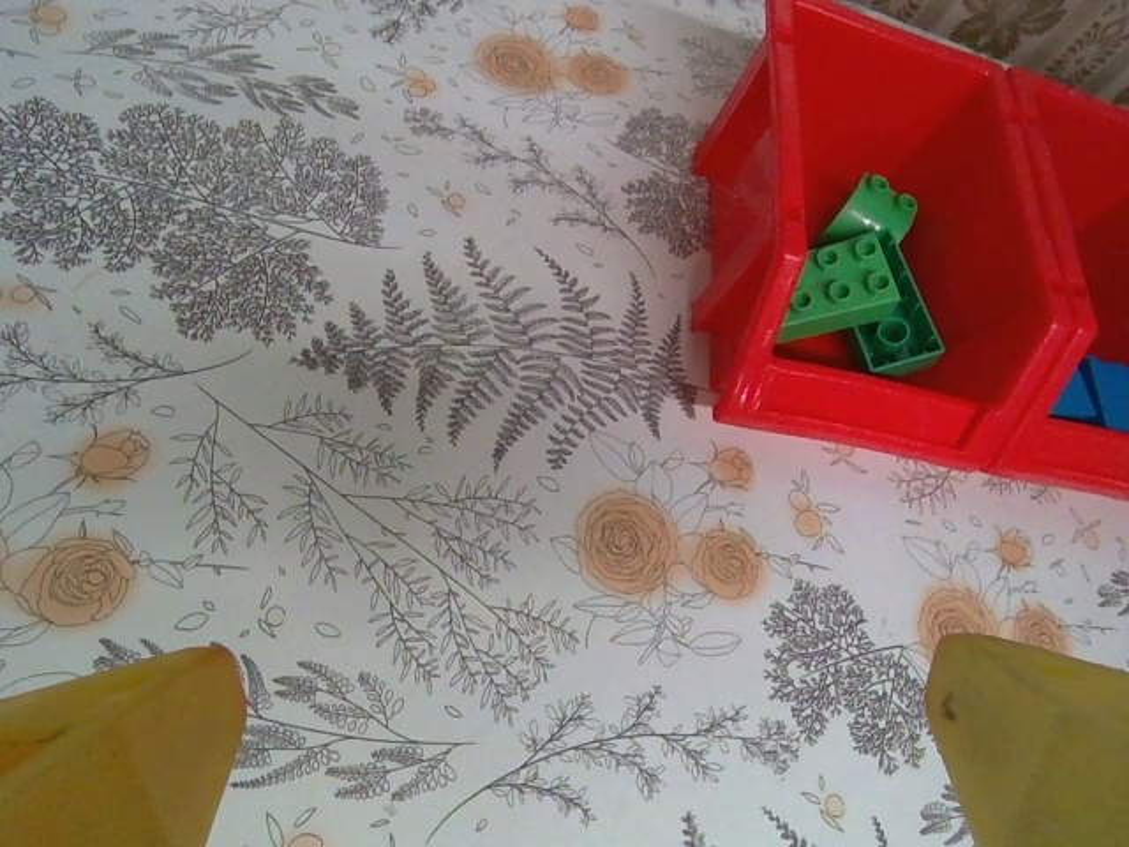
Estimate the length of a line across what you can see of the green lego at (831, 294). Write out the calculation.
Physical size ≈ 3.6 cm
Edge pixels: (818, 248), (842, 329)
Size in the image = sqrt((842 - 818)^2 + (329 - 248)^2) = 84 px
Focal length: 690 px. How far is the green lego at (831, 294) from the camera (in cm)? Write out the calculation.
Distance from the camera = focal length * physical size / size in the image = 690 * 3.6 / 84 = 29.6 cm
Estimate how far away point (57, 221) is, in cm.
24.4
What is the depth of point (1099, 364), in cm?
31.5
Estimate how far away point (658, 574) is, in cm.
25.5
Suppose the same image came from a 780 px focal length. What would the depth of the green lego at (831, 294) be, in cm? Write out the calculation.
Distance from the camera = focal length * physical size / size in the image = 780 * 3.6 / 84 = 33.4 cm
